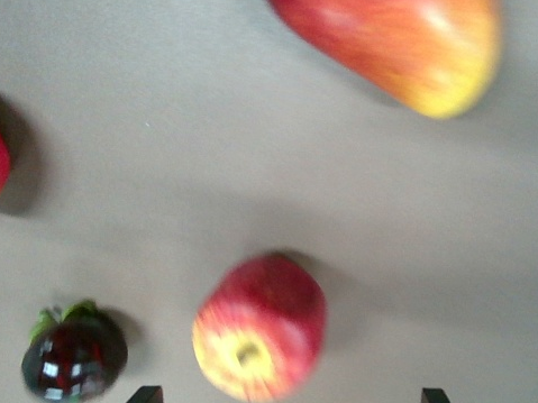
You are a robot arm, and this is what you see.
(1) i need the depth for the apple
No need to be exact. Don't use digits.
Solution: twenty-one centimetres
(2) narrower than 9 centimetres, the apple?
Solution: yes
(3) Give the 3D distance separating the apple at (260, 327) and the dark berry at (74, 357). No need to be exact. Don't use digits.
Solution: fourteen centimetres
